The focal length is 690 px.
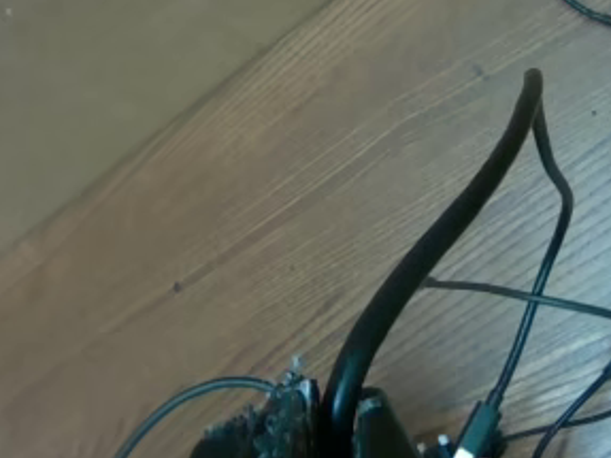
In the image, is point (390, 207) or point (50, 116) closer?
point (390, 207)

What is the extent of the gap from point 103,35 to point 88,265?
11.00 inches

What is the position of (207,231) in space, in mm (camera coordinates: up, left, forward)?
(-1, 95, 691)

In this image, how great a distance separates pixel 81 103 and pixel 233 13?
6.81 inches

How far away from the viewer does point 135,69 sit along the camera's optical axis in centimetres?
65.3

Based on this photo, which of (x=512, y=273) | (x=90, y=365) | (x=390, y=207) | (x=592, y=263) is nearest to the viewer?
(x=592, y=263)

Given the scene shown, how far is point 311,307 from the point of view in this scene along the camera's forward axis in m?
0.613

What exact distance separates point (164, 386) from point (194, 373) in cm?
3.9

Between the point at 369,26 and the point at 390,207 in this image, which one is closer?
the point at 390,207

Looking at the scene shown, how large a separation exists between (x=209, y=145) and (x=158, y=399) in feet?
0.828

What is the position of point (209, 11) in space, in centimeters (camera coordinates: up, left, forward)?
(19.7, 8.7, 61.6)

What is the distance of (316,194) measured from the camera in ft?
2.056

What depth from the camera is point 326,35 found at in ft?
2.122

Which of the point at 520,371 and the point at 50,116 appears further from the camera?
the point at 50,116

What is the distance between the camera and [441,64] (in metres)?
0.575

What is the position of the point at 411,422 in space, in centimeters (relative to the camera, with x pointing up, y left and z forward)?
(-14.9, -8.3, 54.8)

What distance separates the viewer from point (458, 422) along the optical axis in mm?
527

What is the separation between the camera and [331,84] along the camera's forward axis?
63.5 centimetres

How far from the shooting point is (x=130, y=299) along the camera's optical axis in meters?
0.734

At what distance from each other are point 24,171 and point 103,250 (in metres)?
0.116

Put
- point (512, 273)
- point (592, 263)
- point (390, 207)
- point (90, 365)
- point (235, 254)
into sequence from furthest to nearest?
point (90, 365) > point (235, 254) > point (390, 207) > point (512, 273) > point (592, 263)

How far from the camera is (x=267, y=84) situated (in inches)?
26.68

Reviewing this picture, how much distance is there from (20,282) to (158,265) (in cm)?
21.8
